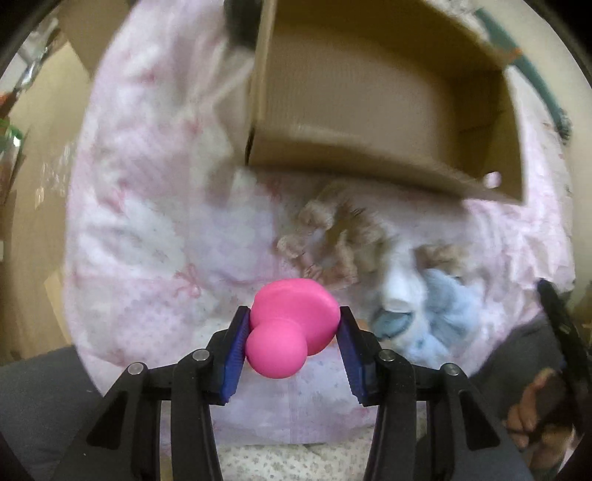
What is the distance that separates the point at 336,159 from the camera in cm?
12.1

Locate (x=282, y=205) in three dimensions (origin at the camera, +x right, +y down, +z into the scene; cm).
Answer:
(-0.8, -3.4, 16.6)

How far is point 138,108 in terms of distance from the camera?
13.8 cm

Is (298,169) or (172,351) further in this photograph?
(298,169)

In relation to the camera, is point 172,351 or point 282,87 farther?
point 282,87

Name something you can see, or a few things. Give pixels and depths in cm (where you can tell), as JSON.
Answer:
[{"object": "beige lace scrunchie", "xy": [333, 237]}, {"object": "hot-pink squishy toy", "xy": [292, 326], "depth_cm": 9.6}]

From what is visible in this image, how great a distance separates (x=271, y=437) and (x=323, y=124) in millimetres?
276

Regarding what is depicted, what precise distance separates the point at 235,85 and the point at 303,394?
0.876ft

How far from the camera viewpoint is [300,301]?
0.332 ft

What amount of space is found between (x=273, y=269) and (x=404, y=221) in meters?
0.125

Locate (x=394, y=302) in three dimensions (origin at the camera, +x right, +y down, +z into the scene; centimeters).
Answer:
(6.9, 3.5, 14.3)

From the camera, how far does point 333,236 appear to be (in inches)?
6.49

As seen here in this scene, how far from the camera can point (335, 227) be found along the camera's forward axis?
0.524ft

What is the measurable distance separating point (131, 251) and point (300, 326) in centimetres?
13.6

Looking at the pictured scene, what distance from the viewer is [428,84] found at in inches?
7.63

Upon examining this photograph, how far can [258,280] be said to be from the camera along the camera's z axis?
160mm

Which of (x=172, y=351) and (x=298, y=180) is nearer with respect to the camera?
(x=172, y=351)

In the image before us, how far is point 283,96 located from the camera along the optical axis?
16.6cm
